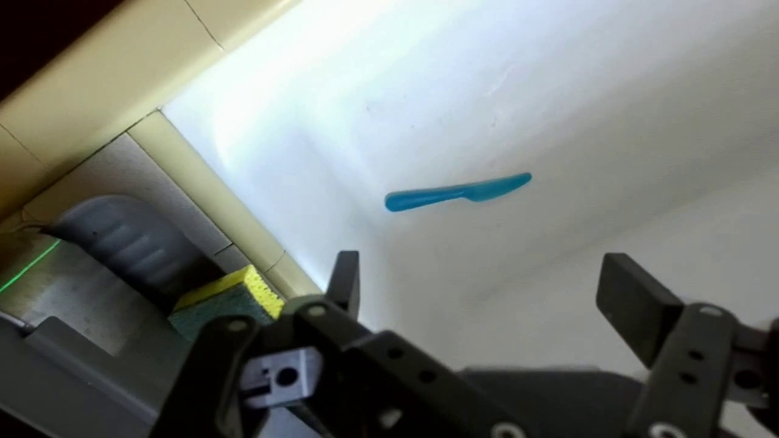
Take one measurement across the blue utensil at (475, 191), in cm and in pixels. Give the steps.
Actual span: about 16.5 cm
Edge pixels: (385, 204), (525, 184)
Apparent span = sqrt((525 - 385)^2 + (204 - 184)^2) = 141 px
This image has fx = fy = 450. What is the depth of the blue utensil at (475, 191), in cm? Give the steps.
Distance = focal length * actual span / apparent span = 450 * 16.5 / 141 = 52.7 cm
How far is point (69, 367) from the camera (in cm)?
23.7
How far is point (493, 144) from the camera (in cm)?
49.7
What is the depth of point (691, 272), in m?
0.533
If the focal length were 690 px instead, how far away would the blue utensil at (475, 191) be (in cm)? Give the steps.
Distance = focal length * actual span / apparent span = 690 * 16.5 / 141 = 80.7 cm
